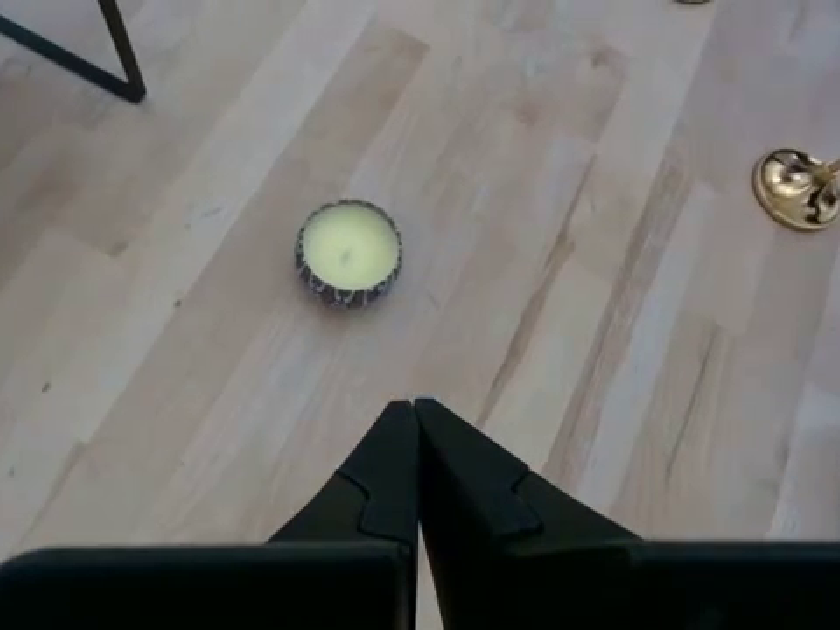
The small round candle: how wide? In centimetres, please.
5.9 centimeters
